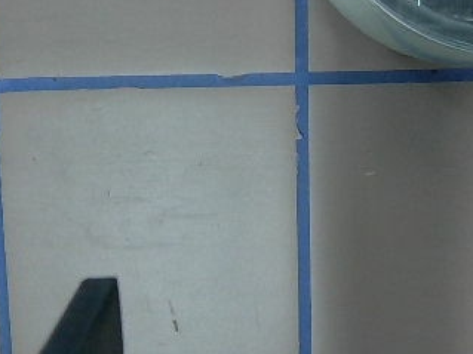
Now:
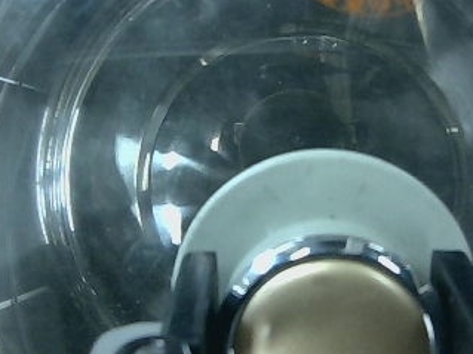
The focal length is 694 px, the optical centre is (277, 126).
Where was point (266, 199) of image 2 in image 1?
out of view
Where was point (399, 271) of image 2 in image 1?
out of view
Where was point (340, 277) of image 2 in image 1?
out of view
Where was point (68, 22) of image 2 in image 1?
out of view
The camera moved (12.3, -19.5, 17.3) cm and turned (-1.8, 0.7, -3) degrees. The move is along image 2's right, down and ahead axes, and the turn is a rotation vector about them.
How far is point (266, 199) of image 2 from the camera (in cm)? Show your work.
Same point in image 1: out of view, so can't triangulate
Estimated depth ~ 15.4 cm
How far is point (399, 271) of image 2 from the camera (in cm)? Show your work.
Same point in image 1: out of view, so can't triangulate
Estimated depth ~ 13.6 cm
